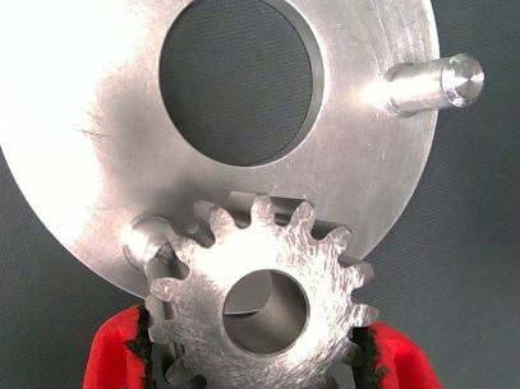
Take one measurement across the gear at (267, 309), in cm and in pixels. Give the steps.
Actual size ≈ 3.6 cm
Edge pixels: (150, 324), (351, 299)
Size in the image = sqrt((351 - 150)^2 + (324 - 299)^2) = 203 px
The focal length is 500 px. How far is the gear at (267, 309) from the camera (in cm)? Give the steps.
Distance = focal length * actual size / size in the image = 500 * 3.6 / 203 = 8.9 cm
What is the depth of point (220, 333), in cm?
8.6
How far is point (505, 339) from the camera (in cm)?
18.8
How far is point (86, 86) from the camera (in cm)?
12.5
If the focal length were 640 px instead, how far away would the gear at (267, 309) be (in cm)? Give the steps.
Distance = focal length * actual size / size in the image = 640 * 3.6 / 203 = 11.3 cm
